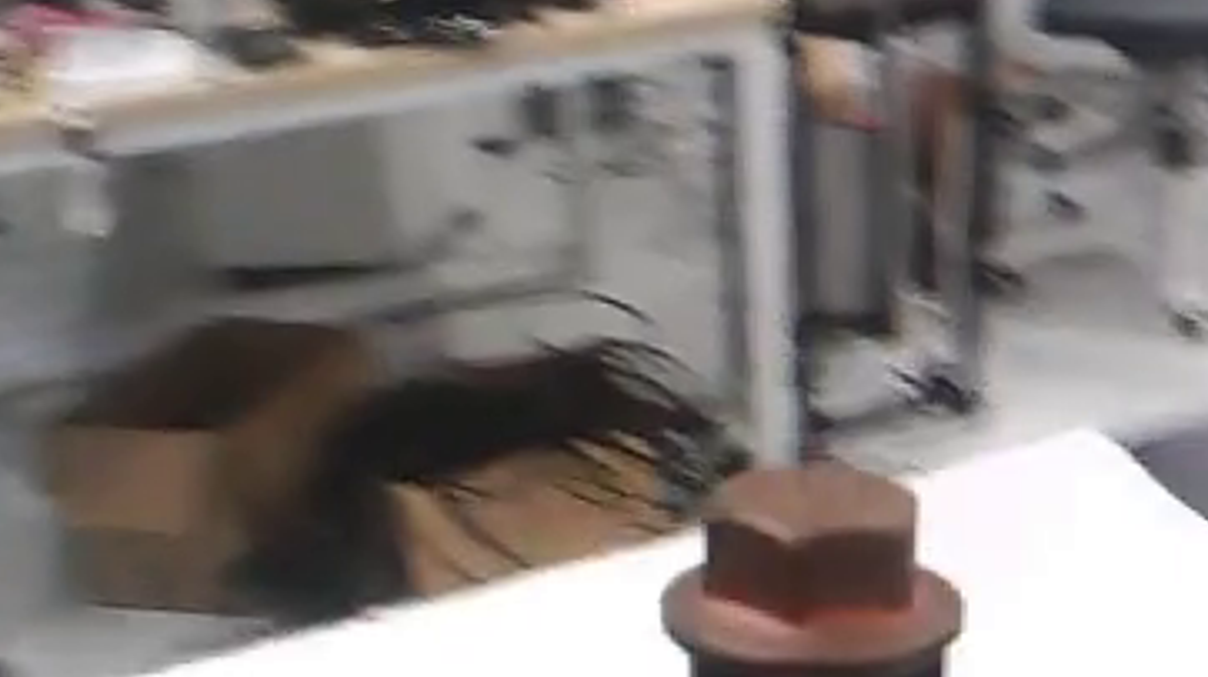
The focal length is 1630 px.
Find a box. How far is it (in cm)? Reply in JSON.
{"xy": [188, 451], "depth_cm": 195.1}
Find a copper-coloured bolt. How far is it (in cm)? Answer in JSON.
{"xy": [812, 585], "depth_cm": 10.6}
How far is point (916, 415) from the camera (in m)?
2.38
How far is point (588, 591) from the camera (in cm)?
74.2
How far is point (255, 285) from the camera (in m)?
3.06
